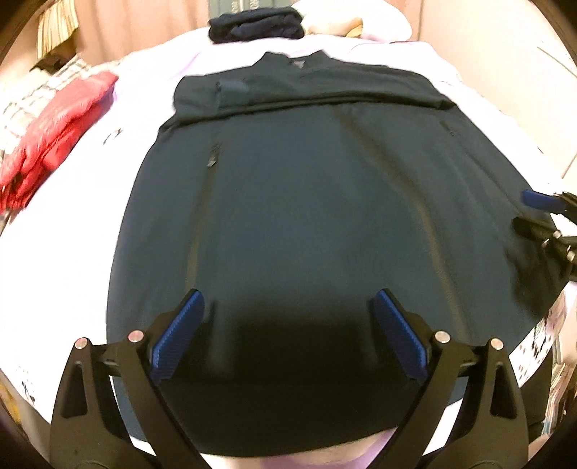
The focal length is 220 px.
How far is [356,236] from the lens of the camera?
0.501ft

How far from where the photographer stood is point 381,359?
0.346 ft

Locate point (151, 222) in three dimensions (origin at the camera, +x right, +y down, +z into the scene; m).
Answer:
(-0.125, -0.006, 0.174)

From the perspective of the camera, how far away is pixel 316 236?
155 millimetres

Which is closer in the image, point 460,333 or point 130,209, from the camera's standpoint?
point 460,333

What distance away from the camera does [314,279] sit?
0.14 metres

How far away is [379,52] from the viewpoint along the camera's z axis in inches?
20.52

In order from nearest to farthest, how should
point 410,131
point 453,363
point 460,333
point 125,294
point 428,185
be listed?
point 453,363, point 460,333, point 125,294, point 428,185, point 410,131

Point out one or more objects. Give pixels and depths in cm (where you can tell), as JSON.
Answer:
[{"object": "red garment", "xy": [54, 141]}, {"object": "dark jacket", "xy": [317, 201], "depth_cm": 17.3}, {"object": "bed", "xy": [72, 260]}]

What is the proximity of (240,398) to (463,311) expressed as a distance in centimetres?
15.7

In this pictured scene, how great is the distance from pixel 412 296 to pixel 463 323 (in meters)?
0.05

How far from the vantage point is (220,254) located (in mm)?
152

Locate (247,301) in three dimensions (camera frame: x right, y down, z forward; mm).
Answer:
(-25, 45, 131)

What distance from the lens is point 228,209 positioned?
177 millimetres

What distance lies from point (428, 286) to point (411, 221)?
53 millimetres

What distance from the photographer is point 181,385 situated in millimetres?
98

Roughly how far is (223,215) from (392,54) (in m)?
0.80

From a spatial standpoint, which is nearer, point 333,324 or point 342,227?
point 333,324
